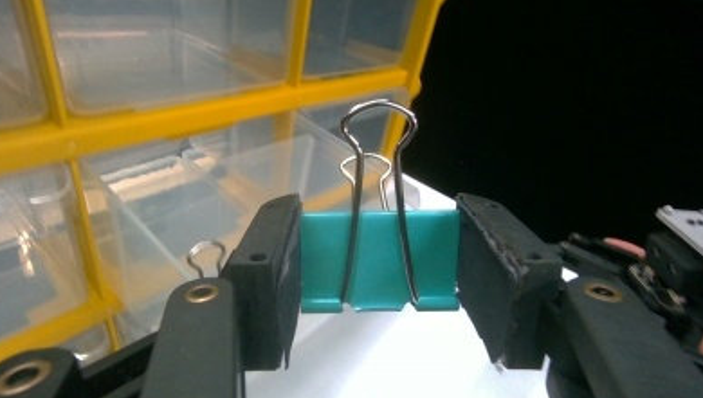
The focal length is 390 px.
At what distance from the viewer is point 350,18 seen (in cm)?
25.3

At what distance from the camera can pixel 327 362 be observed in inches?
12.80

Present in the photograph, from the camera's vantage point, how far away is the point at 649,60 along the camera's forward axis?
0.724 meters

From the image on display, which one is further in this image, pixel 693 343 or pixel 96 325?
pixel 693 343

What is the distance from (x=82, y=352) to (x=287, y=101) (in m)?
0.173

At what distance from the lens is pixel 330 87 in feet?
0.833

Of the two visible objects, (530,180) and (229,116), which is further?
(530,180)

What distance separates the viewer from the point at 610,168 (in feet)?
2.659

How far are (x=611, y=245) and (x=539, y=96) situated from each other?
0.601 m

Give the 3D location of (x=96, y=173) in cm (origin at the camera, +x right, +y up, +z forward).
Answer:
(-9.9, 1.0, 14.8)

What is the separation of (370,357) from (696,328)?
0.236 metres

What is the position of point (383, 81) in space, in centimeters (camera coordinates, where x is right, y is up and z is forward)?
(2.4, 9.0, 30.0)

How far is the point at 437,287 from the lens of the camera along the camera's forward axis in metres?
0.090

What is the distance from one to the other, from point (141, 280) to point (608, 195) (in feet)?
2.986

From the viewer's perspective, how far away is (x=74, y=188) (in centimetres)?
15.5

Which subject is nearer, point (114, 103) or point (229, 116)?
point (114, 103)

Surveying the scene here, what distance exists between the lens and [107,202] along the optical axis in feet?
0.500

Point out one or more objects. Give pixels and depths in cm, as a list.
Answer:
- teal clip (379, 260): 9.1 cm
